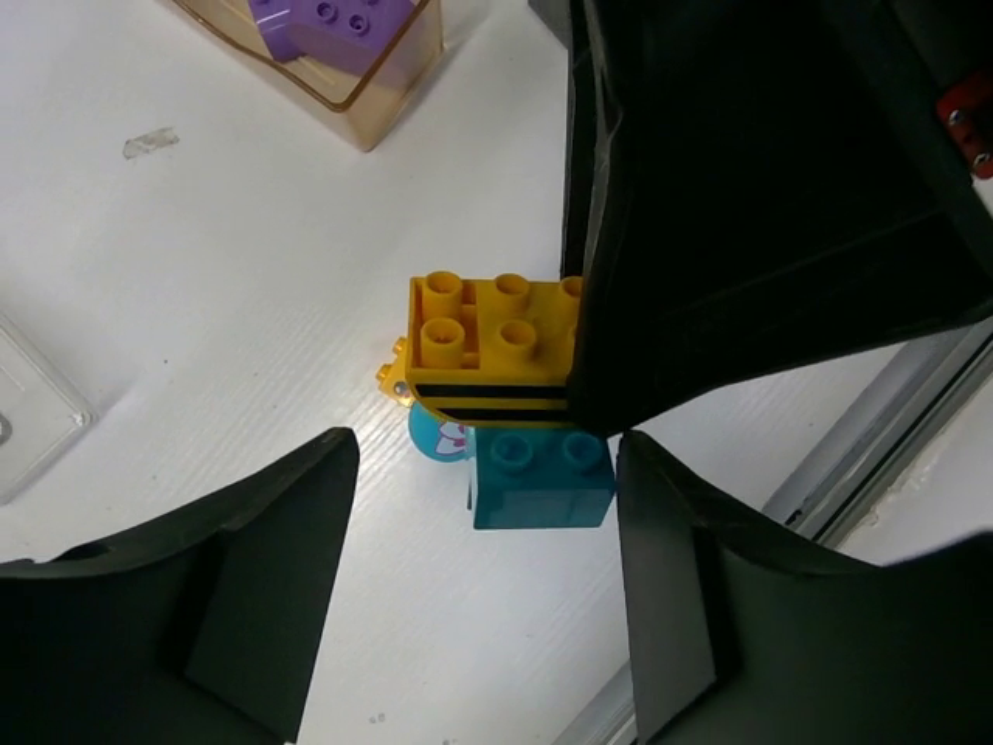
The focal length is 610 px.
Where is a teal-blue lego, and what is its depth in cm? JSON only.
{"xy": [539, 477], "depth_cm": 13.4}
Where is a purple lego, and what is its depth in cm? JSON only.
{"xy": [284, 50], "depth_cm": 31.8}
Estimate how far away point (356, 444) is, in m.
0.15
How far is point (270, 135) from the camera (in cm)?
32.8
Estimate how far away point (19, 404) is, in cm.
32.6
